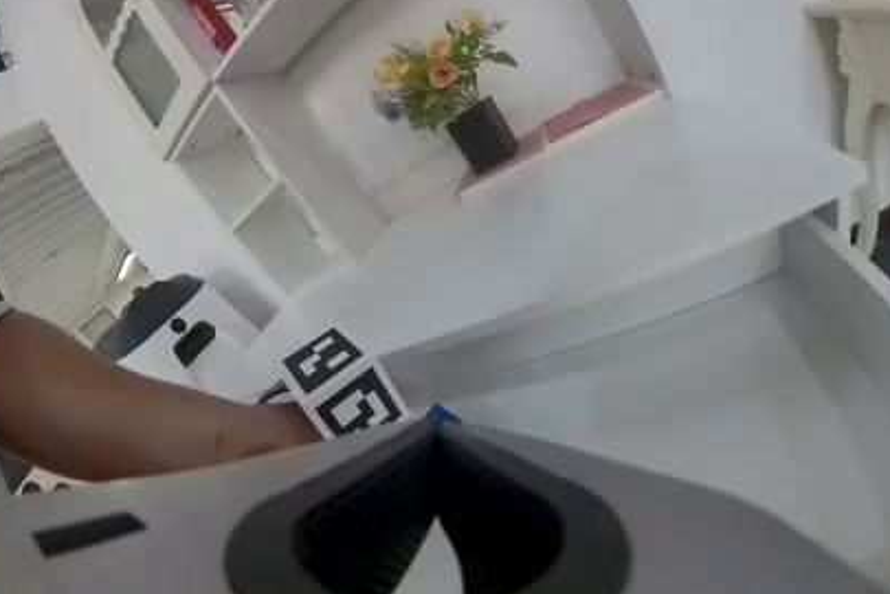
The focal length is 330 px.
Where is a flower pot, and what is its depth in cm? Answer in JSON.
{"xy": [484, 135], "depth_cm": 59.1}
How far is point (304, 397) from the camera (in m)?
0.216
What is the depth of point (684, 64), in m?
0.412
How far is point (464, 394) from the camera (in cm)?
40.4
